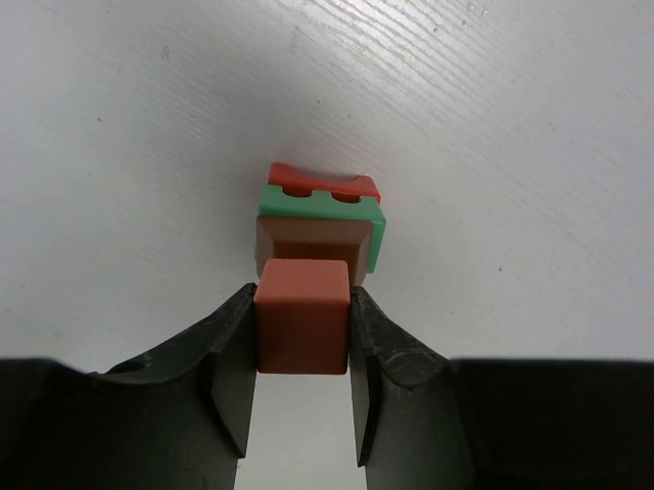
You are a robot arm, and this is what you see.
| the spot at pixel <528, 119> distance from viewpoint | 22.3 centimeters. |
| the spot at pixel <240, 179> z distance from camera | 23.3 centimeters. |
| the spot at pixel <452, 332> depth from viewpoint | 29.7 centimeters. |
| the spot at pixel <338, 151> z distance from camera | 22.8 centimeters. |
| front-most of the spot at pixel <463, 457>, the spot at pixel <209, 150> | The spot at pixel <463, 457>. |
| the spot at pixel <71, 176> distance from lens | 22.8 centimeters. |
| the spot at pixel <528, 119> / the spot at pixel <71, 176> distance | 26.2 centimeters. |
